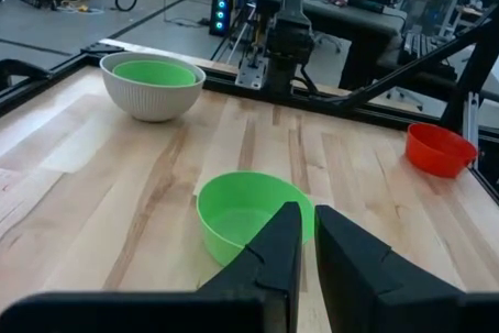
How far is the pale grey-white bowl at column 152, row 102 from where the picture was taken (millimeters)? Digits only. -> 487
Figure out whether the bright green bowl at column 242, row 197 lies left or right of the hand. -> left
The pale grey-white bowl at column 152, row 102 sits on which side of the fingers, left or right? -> left
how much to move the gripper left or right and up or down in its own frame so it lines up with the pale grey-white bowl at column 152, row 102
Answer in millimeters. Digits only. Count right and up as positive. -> -180, -41
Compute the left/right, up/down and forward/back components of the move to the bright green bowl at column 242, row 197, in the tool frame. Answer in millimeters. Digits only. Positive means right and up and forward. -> -48, -124, 264
